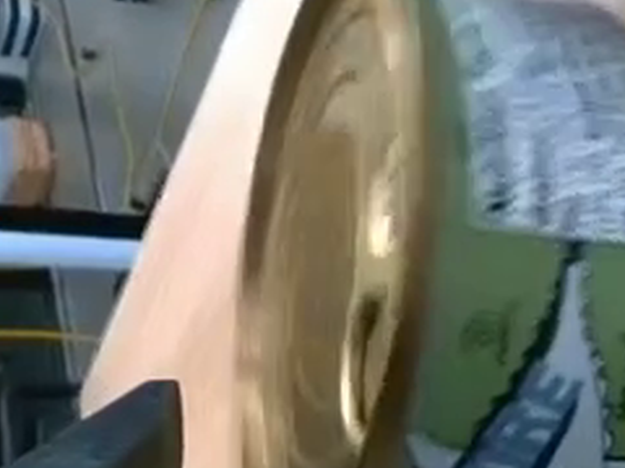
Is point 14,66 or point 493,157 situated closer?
point 493,157

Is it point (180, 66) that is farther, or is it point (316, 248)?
point (180, 66)

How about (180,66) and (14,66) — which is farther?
(14,66)

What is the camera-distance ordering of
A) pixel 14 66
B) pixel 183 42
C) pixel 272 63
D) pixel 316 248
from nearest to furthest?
pixel 316 248 < pixel 272 63 < pixel 183 42 < pixel 14 66

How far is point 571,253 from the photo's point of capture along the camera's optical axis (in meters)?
0.083

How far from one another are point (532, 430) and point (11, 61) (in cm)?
478.1

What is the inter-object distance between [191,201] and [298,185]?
0.152m

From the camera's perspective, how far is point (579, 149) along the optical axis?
0.286 ft

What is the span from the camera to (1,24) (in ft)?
14.147

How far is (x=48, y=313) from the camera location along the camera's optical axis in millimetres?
3562

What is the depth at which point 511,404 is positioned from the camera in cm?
8.3

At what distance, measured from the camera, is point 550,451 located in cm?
8.5

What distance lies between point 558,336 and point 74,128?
4.116 m

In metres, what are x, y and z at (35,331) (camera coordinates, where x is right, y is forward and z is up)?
(-1.018, 3.093, -0.360)

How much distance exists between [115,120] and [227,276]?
11.745 feet

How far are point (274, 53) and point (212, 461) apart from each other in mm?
118

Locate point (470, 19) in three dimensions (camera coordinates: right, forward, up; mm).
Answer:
(17, 93, 23)

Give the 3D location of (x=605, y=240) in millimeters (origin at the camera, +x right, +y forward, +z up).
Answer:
(29, 84, -1)

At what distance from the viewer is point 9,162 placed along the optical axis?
12.755 feet

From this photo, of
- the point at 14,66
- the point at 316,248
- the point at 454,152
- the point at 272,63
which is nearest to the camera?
the point at 454,152

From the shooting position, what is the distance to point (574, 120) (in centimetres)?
8.8

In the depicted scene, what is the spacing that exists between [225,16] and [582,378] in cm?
279.7

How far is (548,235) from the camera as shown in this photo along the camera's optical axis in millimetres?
83
